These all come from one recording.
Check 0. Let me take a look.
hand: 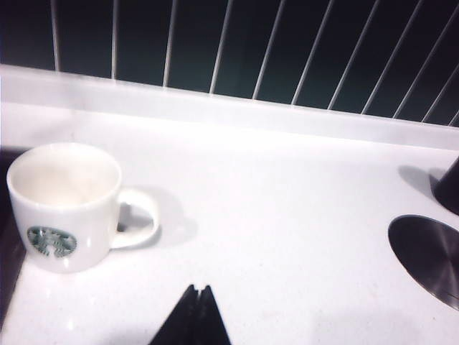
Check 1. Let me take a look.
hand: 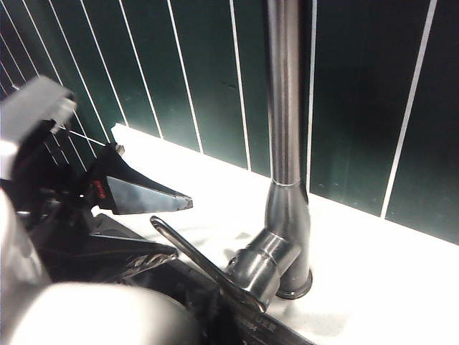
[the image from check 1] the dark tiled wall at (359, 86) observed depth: 26 cm.
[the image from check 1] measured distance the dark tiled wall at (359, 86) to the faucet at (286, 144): 9 cm.
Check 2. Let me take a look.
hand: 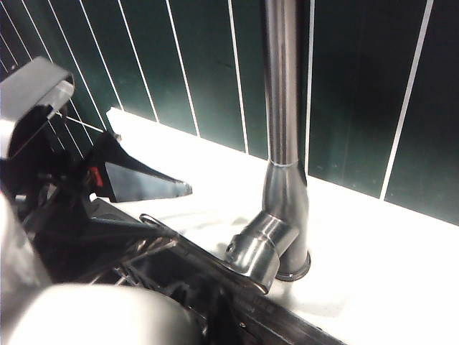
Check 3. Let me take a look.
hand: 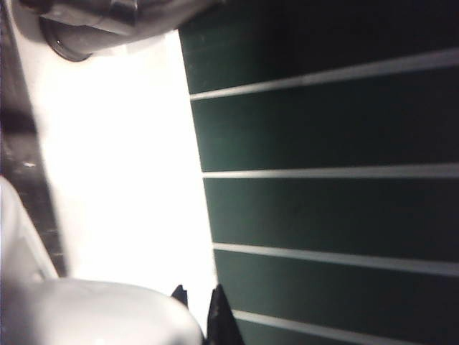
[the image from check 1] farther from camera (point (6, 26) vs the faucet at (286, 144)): Point (6, 26).
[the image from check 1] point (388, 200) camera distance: 31 cm.
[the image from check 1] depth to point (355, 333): 30 cm.
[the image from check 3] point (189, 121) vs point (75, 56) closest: Point (75, 56).
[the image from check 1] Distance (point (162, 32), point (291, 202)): 24 cm.
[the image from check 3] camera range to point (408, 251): 26 cm.
